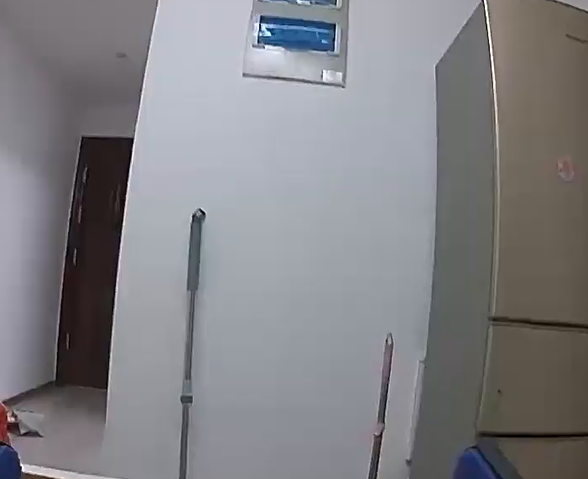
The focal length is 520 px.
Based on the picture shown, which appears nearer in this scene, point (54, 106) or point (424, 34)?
point (424, 34)

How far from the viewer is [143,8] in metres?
2.572

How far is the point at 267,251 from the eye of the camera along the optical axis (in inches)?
59.72

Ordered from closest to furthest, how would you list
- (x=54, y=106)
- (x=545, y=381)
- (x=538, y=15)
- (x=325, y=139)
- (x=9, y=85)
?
1. (x=545, y=381)
2. (x=538, y=15)
3. (x=325, y=139)
4. (x=9, y=85)
5. (x=54, y=106)

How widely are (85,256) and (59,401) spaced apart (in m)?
1.230

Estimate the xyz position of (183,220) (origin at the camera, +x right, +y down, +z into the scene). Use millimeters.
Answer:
(-328, -58, 1513)

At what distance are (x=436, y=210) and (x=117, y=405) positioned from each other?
113.7 cm

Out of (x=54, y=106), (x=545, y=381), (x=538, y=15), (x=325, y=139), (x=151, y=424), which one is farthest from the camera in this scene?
(x=54, y=106)

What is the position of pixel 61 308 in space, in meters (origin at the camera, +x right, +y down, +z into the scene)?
(-1.938, 0.557, 3.981)

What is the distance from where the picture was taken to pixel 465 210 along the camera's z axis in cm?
126.8

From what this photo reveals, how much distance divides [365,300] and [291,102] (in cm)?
64.4

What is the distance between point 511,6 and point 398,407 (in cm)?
116.7

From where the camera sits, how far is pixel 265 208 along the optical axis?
153.4 cm

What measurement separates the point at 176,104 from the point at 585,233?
1216 millimetres

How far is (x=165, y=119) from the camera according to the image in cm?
155.1

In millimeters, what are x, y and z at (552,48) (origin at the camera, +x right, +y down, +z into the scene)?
(650, -485, 1111)

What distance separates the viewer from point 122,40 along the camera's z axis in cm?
298.1

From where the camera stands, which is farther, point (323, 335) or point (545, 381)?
point (323, 335)

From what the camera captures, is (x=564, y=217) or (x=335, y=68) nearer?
(x=564, y=217)

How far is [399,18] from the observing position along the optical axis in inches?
64.64

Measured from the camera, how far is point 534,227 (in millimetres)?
1060

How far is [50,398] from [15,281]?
98.6 centimetres

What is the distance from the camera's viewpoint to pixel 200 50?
1.584 metres
